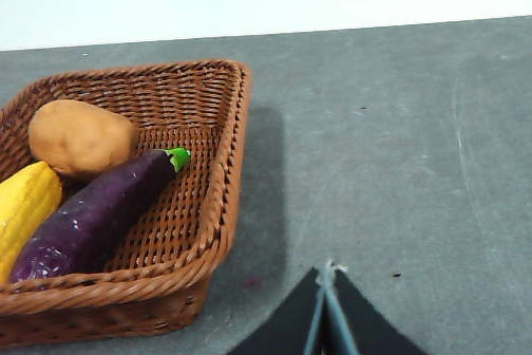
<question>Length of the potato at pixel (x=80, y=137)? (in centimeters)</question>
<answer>I make the potato at pixel (x=80, y=137) about 7.8 centimeters.</answer>
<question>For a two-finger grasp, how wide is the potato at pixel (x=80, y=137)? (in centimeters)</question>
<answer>Maybe 5.3 centimeters.</answer>
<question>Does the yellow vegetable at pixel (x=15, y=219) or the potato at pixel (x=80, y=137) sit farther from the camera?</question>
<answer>The farther one is the potato.</answer>
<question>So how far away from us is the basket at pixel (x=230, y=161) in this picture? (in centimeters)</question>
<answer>Estimated at 29.7 centimeters.</answer>
